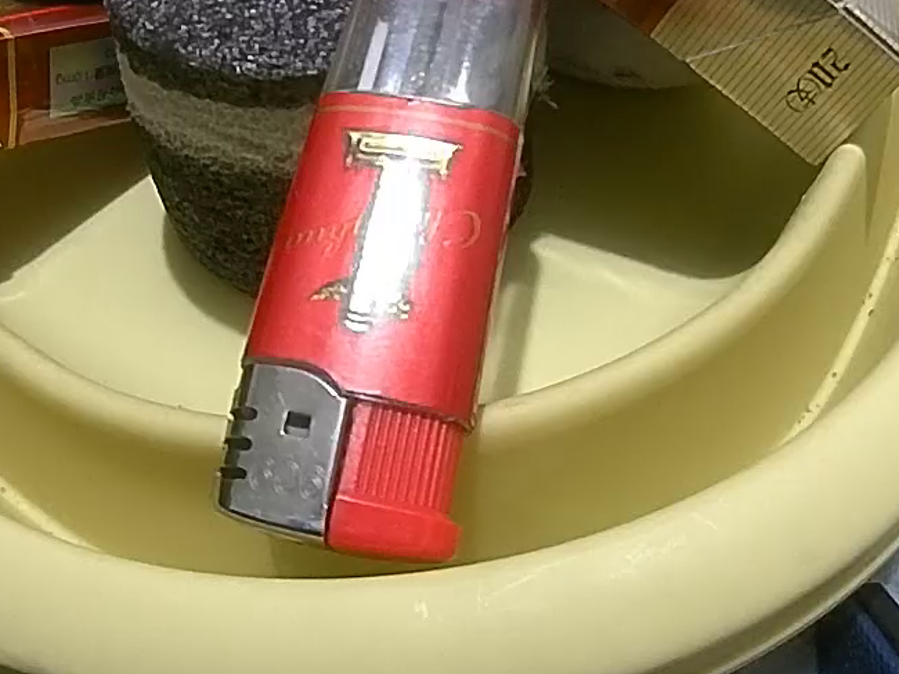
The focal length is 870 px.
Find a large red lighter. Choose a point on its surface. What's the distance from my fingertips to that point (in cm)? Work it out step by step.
Where the fingertips would meet: at (467, 599), depth ≈ 12.9 cm
Large red lighter: at (364, 350), depth ≈ 7.2 cm
Ahead = object depth - fingertip depth = 7.2 - 12.9 = -5.7 cm
Right of the fingertips ≈ -0.9 cm
Down from the fingertips ≈ -3.7 cm
Distance = sqrt(ahead^2 + right^2 + down^2) = sqrt((-5.7)^2 + (-0.9)^2 + (-3.7)^2) = 6.9 cm
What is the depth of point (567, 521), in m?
0.086
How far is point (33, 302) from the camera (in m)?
0.125
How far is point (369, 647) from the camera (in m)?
0.063
